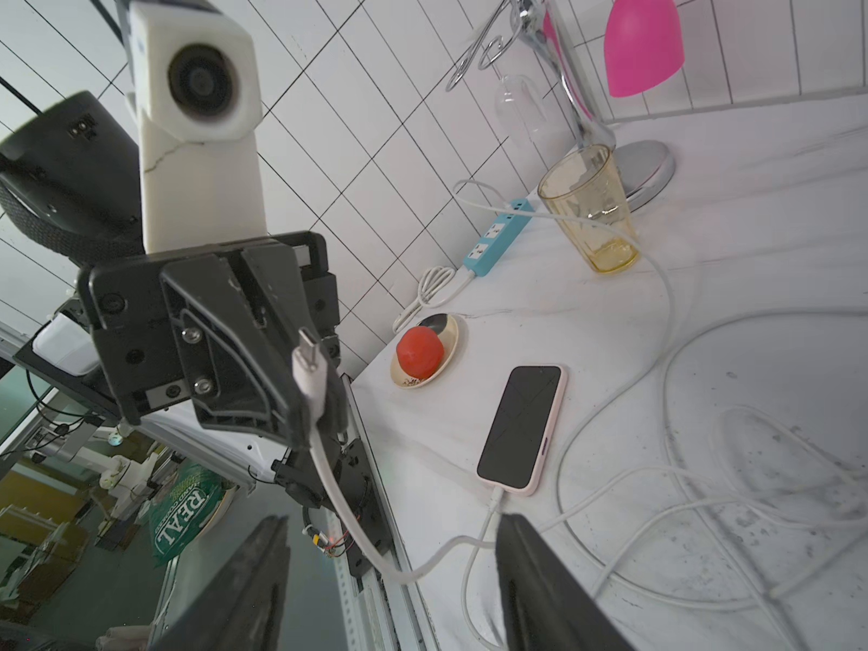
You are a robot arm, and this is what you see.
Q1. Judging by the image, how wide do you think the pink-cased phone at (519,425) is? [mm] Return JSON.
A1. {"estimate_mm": 73}

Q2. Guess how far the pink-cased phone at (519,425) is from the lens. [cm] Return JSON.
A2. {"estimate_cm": 43.3}

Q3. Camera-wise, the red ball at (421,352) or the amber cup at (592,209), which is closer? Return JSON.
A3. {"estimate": "amber cup"}

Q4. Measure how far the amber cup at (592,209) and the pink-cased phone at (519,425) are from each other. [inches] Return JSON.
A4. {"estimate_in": 9.9}

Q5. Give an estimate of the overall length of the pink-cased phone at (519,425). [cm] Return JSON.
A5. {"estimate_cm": 14.9}

